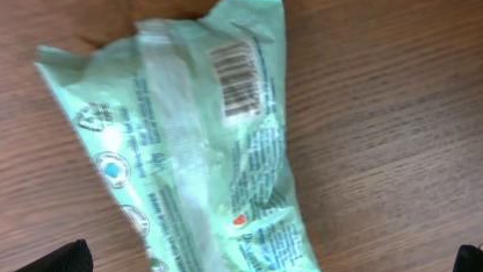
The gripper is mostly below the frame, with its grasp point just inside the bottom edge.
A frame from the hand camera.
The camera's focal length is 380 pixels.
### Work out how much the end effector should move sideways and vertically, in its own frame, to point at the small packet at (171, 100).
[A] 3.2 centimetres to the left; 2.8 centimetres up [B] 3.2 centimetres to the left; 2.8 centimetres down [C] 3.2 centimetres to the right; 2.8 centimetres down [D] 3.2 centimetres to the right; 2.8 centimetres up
[A]

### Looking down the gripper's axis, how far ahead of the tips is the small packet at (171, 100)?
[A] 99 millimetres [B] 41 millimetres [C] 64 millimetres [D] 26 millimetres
[B]

